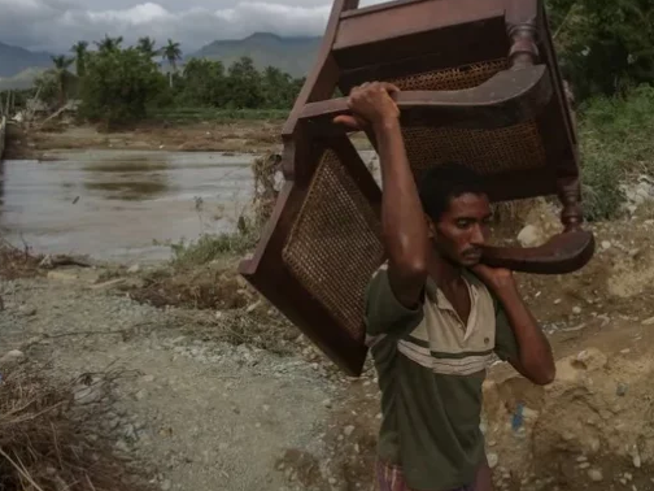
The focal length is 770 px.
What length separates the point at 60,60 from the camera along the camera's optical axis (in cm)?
6026

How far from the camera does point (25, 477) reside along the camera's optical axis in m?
2.82

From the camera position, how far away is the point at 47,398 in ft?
10.8

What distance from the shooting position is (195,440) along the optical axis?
11.8ft

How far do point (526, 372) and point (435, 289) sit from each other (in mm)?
355

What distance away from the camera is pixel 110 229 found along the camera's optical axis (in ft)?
41.7

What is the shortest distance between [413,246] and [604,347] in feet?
7.94

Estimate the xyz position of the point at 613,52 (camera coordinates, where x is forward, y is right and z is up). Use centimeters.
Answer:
(1565, 588, 396)

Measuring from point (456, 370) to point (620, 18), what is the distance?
1481 cm

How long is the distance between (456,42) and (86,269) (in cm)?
635

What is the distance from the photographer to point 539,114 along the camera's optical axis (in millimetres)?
1752

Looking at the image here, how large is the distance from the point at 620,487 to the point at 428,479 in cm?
179

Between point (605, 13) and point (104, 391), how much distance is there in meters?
13.9

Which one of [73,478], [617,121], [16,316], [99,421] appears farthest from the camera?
[617,121]

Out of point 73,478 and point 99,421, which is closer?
point 73,478

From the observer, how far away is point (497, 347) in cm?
187

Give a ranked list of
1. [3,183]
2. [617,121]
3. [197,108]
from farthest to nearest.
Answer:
[197,108] > [3,183] > [617,121]

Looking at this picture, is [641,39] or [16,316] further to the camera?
[641,39]

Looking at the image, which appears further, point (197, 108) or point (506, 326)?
point (197, 108)

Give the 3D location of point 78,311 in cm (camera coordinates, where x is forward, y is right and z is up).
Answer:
(543, -173, -46)

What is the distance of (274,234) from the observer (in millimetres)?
1747

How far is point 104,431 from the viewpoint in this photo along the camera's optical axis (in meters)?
3.60

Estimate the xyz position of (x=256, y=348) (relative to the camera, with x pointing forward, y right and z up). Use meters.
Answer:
(4.65, -0.42, -0.62)
